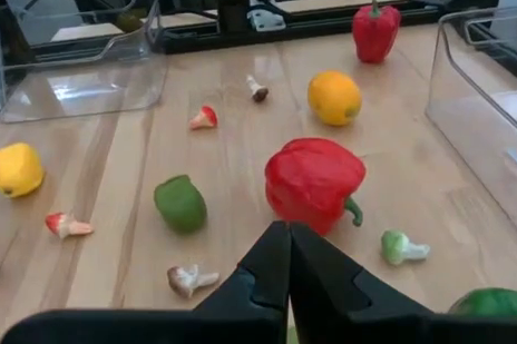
Against the yellow lemon at pixel column 333, row 90, in depth from the camera, the small mushroom at pixel column 186, row 279 is closer.
To place the yellow lemon at pixel column 333, row 90 at the green pepper at pixel column 179, row 202, the robot would have to move it horizontally to the left in the image.
If the yellow lemon at pixel column 333, row 90 were picked up and set down at the small mushroom at pixel column 186, row 279, it would have traveled across the image to the left.
Toward the yellow lemon at pixel column 333, row 90, the tiny red-capped mushroom at pixel column 204, row 120 needs a camera-frame move of 6.0 in right, 1.1 in up and 1.4 in back.
In image terms, the vertical direction the tiny red-capped mushroom at pixel column 204, row 120 must move to reach the green pepper at pixel column 179, row 202 is down.
The small mushroom at pixel column 186, row 279 is the target; the vertical direction the yellow lemon at pixel column 333, row 90 needs to travel in the image is down.
